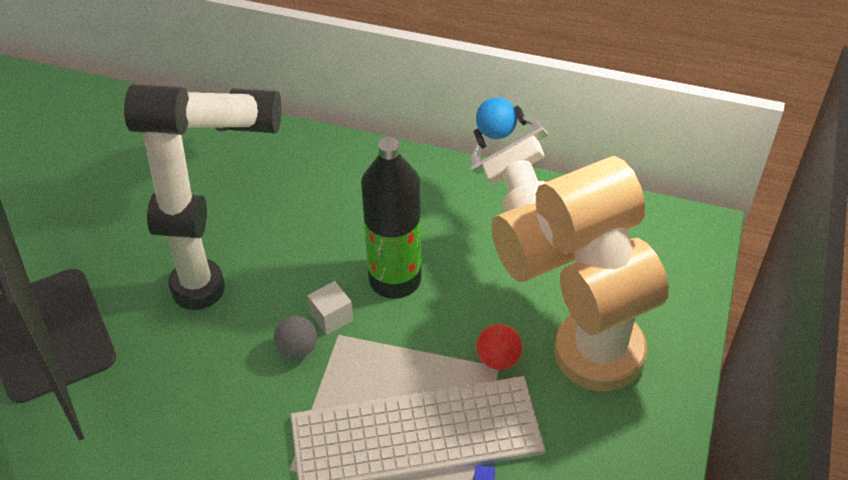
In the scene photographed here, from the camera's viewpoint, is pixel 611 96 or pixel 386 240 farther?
pixel 611 96

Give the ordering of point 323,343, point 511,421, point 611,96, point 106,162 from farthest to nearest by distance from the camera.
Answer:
1. point 106,162
2. point 611,96
3. point 323,343
4. point 511,421

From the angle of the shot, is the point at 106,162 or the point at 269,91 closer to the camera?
the point at 269,91

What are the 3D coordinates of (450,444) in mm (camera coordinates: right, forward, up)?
(38, 1533, -297)

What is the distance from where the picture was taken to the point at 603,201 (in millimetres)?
1441

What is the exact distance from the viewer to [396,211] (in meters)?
1.562

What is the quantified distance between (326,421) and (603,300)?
1.463 feet

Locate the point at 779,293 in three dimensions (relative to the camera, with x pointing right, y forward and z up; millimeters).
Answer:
(547, 1623, -82)

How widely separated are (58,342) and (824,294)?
3.714 ft

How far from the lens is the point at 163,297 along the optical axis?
1.730 meters

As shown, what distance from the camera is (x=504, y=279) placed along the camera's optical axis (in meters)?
1.749

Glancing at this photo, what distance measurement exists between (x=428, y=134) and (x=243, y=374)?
0.604m

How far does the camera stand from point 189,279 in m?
1.676

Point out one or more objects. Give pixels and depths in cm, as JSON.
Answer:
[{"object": "ball", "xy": [295, 337], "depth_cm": 160.4}]

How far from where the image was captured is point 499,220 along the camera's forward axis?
5.067 ft

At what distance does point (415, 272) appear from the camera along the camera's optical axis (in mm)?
1699

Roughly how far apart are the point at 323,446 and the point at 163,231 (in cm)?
39.8

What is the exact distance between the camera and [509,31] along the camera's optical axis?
330.1 cm
